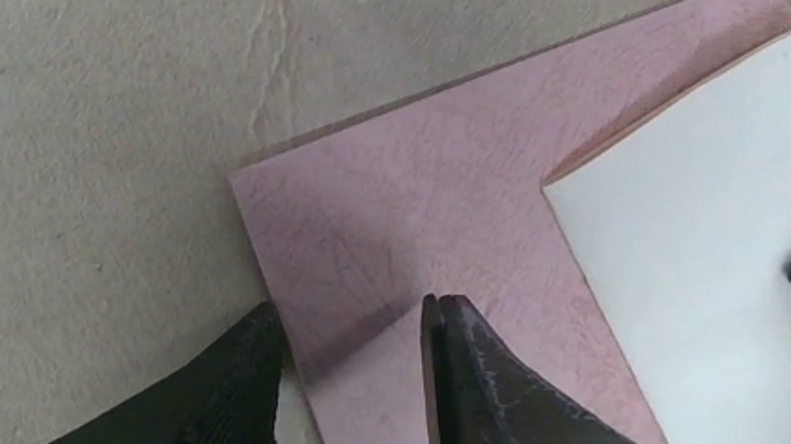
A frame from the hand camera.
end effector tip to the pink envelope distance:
20 mm
